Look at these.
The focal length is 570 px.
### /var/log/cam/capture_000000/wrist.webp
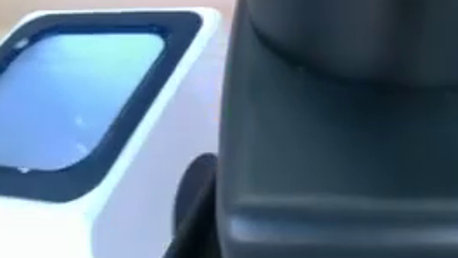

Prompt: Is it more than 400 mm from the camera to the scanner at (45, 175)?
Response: No

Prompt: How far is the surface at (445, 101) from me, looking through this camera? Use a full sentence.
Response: The camera sees the surface at (445, 101) at a depth of 58 mm.

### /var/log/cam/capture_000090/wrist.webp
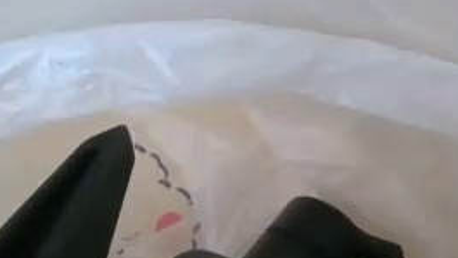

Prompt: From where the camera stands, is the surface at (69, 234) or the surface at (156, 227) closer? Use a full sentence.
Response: Looking at the surface at (69, 234) and the surface at (156, 227), the camera sits closer to the surface at (69, 234).

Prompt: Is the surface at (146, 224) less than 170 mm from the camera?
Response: No

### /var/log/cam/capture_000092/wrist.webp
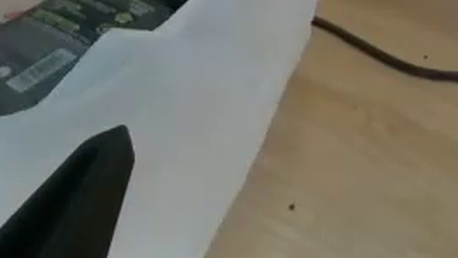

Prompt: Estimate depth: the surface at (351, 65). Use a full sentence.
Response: From the viewpoint of this photo, the surface at (351, 65) is 324 mm away.

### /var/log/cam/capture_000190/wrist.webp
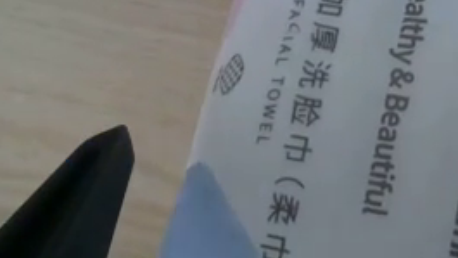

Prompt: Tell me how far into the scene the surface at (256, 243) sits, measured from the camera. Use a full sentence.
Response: In this image, the depth of the surface at (256, 243) is roughly 108 mm.

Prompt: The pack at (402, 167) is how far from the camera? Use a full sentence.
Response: The range from the camera to the pack at (402, 167) is 104 mm.

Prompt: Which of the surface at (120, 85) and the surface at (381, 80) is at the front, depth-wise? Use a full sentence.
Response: Between the surface at (120, 85) and the surface at (381, 80), the one that comes first in depth is the surface at (381, 80).

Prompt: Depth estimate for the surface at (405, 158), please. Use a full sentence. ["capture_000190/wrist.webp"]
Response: The surface at (405, 158) lies at roughly 104 mm from the camera.

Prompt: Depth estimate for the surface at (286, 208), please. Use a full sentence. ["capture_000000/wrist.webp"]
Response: The surface at (286, 208) lies at roughly 51 mm from the camera.

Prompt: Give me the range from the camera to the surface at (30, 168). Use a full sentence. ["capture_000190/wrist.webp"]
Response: Along the camera's viewing axis, the surface at (30, 168) is 238 mm out.

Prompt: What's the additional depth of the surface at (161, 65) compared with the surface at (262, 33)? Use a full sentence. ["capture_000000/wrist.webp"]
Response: Measured from the camera, the surface at (161, 65) sits behind the surface at (262, 33) by 128 mm.

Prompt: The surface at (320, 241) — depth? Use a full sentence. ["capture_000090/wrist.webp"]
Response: Judging by eye, the surface at (320, 241) is 182 mm from the camera.

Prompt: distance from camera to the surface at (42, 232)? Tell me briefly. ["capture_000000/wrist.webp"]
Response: The depth of the surface at (42, 232) is 151 mm.

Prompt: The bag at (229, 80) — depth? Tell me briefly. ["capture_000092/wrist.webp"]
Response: The bag at (229, 80) sits 189 mm from the camera.

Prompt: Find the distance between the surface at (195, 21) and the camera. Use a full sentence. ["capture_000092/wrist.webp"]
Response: From the lens, the surface at (195, 21) is about 171 mm away.

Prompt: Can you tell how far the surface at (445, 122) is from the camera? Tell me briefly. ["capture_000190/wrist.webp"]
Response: The depth at the surface at (445, 122) is 104 mm.

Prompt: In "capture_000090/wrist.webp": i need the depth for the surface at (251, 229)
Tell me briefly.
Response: The depth of the surface at (251, 229) is 215 mm.

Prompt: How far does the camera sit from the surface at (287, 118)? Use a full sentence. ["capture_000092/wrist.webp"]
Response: The z-distance from the camera to the surface at (287, 118) is 290 mm.

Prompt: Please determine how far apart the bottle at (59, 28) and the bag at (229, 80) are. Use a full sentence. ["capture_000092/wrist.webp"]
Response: From the bottle at (59, 28) to the bag at (229, 80) it is 133 mm.

